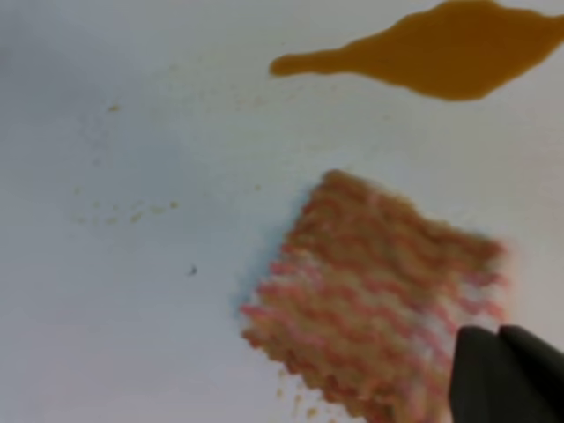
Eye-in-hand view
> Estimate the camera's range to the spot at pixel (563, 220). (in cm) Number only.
23.9
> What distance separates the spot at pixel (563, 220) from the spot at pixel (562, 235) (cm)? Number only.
0.7
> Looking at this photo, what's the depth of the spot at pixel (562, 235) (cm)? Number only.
23.7
